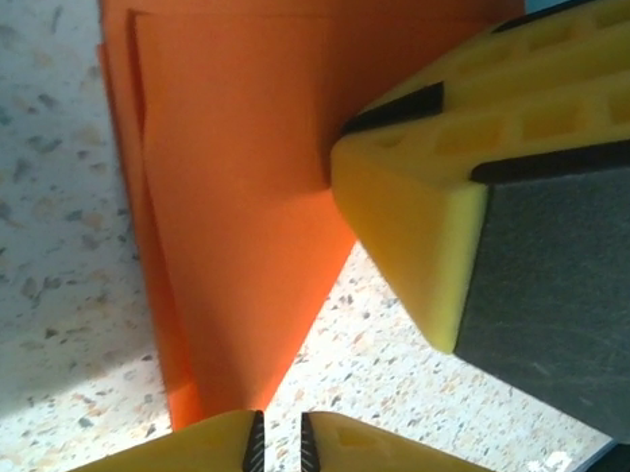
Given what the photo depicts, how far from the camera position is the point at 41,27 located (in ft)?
0.231

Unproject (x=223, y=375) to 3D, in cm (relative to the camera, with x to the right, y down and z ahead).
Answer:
(-2.0, 3.0, 11.3)

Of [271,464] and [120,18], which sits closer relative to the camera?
[120,18]

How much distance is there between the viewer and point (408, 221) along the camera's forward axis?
84 mm

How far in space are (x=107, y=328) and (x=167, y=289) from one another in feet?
0.043

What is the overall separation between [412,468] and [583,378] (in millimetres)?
32

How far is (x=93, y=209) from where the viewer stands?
8.5 centimetres

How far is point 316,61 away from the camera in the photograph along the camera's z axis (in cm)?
9.8

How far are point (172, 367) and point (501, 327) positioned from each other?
6.4cm

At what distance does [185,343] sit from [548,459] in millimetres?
237

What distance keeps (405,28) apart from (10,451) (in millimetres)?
112

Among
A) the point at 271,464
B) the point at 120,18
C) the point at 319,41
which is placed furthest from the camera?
the point at 271,464

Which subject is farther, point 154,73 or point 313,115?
point 313,115

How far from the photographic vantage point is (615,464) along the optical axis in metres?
0.327

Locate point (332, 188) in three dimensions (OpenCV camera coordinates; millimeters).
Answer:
(3, -10, 107)

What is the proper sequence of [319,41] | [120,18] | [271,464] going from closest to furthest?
1. [120,18]
2. [319,41]
3. [271,464]

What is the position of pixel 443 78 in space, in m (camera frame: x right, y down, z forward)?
(0.025, -0.030, 0.104)

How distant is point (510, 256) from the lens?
0.074 metres

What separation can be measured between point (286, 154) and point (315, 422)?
0.049 m

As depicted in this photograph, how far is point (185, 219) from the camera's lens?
0.307 ft

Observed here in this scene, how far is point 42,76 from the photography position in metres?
0.073

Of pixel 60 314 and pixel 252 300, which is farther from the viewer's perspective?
pixel 252 300

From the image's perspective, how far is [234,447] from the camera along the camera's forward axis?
0.072m
